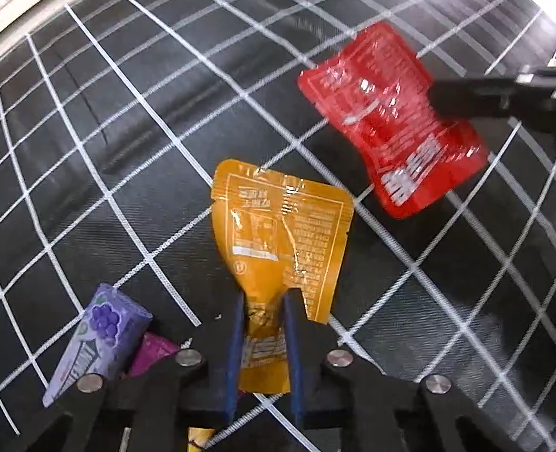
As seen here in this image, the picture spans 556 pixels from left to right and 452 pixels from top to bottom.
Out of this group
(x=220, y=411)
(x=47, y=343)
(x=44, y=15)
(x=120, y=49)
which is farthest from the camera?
(x=44, y=15)

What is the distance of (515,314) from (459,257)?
0.055 meters

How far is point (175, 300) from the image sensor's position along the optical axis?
148 mm

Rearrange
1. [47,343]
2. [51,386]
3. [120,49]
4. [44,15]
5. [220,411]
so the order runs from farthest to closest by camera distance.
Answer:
[44,15] → [120,49] → [47,343] → [51,386] → [220,411]

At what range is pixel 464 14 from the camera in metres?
0.221

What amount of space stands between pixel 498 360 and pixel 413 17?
262mm

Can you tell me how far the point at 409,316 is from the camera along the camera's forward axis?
0.148 meters

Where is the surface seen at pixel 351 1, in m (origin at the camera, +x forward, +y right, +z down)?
(0.214, 0.064, -0.184)

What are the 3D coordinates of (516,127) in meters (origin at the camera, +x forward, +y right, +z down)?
(0.185, 0.180, -0.071)

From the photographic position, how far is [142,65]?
18.9cm

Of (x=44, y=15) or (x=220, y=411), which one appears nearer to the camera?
(x=220, y=411)

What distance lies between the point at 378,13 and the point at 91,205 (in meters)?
0.253

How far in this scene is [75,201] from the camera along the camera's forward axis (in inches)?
6.33

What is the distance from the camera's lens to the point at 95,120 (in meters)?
0.176

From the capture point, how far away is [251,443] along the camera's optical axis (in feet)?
0.424

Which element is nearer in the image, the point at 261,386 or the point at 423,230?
the point at 261,386

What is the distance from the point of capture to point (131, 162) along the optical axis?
16.8cm

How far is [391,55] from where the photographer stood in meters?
0.128

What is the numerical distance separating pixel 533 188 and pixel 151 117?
0.258 meters

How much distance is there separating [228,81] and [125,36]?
0.346ft

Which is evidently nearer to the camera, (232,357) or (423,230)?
(232,357)

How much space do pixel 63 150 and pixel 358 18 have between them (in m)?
0.235

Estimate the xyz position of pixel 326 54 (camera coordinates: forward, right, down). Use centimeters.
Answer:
(19.4, 3.4, -11.5)
